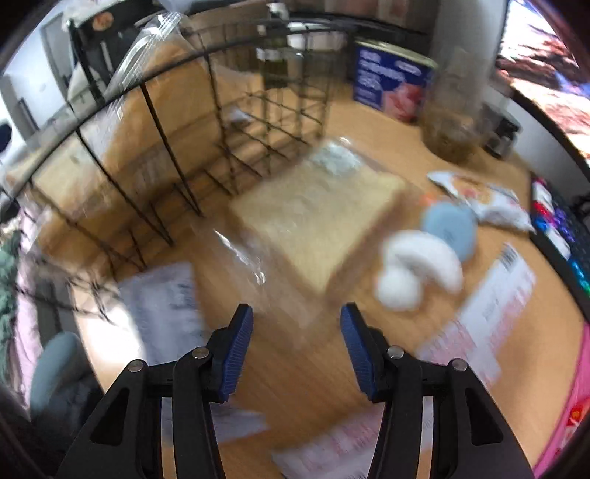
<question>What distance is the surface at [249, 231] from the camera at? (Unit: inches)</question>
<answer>Roughly 5.3 in.</answer>
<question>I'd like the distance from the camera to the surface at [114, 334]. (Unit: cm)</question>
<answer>Roughly 11.9 cm.</answer>
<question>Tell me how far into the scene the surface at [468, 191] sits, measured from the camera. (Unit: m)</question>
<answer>The camera is 0.138 m from the surface at [468, 191].</answer>
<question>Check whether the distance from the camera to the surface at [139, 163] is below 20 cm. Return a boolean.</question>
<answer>True</answer>
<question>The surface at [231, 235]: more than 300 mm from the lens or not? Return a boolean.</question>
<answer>False</answer>
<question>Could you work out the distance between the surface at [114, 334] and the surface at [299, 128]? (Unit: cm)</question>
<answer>Estimated: 25.2 cm.</answer>
